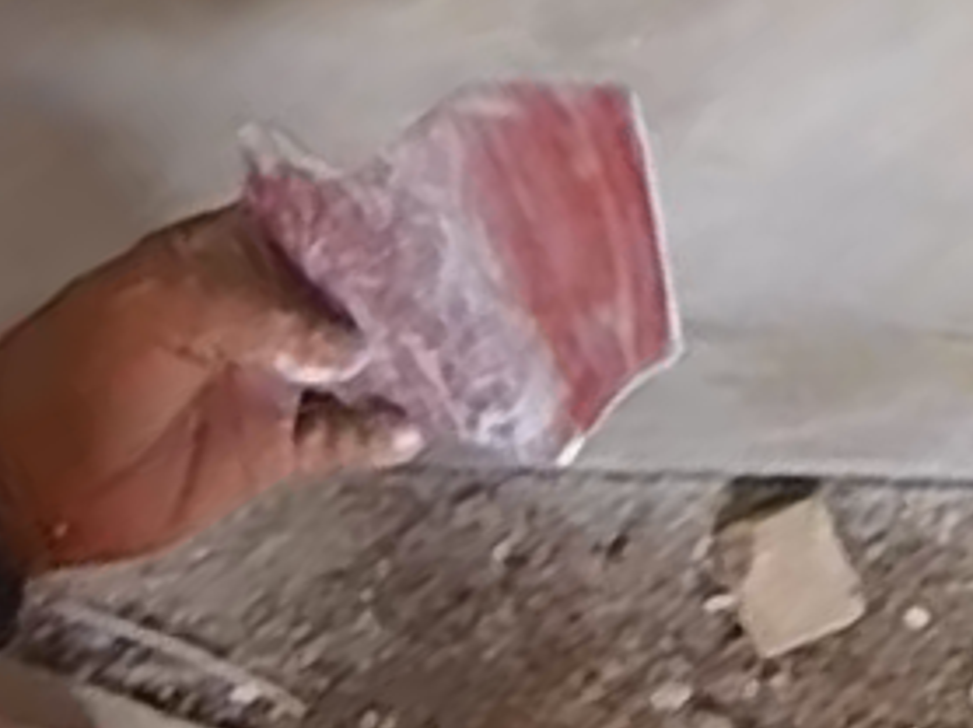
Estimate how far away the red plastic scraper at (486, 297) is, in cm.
55.6
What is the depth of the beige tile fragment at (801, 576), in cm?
150.8
